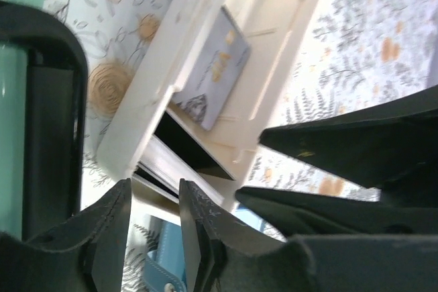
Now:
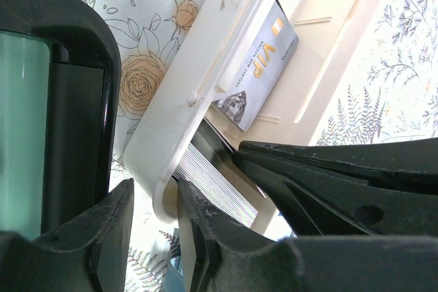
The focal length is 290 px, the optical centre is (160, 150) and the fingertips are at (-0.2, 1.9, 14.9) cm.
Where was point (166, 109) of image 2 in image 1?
[132, 109]
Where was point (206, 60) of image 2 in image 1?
[165, 64]
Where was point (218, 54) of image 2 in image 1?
[175, 59]
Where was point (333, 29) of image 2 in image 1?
[277, 38]
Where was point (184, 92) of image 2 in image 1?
[147, 93]
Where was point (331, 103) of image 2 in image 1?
[279, 100]
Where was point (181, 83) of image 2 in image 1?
[145, 85]
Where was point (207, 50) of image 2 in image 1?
[166, 57]
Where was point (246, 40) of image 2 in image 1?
[197, 47]
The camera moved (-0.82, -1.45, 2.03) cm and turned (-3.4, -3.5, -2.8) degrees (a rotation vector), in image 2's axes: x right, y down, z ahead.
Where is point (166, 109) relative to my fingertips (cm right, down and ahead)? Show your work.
In image 1: (132, 109)
Lens distortion: small
Without the rotation = (132, 109) rotated by (3.4, 3.5, 2.8) degrees = (152, 91)
Shift in y = 91 - 109 = -18 px
Pixels from centre = 91 - 150 = -59 px
Depth = (focal length * move down - pixels from centre * move ahead) / shift = (290 * (-1.45) - (-59) * 2.03) / (-18) = (-420.5 - (-119.77)) / (-18) = -300.73 / (-18) = 16.7 cm
Right of the camera = (x - centre x) * depth / focal length = (166 - 160) * 16.7 / 290 = 0.3 cm
Down from the camera = (y - centre y) * depth / focal length = (109 - 150) * 16.7 / 290 = -2.4 cm
From the fingertips = (right, down, depth) - fingertips = (0.3, -2.4, 16.7) - (-0.2, 1.9, 14.9) = (0.5, -4.3, 1.8) cm
Between the fingers? no
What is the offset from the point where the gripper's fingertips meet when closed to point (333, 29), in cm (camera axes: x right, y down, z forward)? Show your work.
In image 1: (277, 38)
Lens distortion: small, but the parallax is too slight for a reliable depth
Estimated depth: about 20.8 cm
Right of the camera: about 12.5 cm
Down from the camera: about -8.9 cm
From the fingertips = (right, down, depth) - fingertips = (12.5, -8.9, 20.8) - (-0.2, 1.9, 14.9) = (12.7, -10.8, 5.9) cm
Between the fingers? no
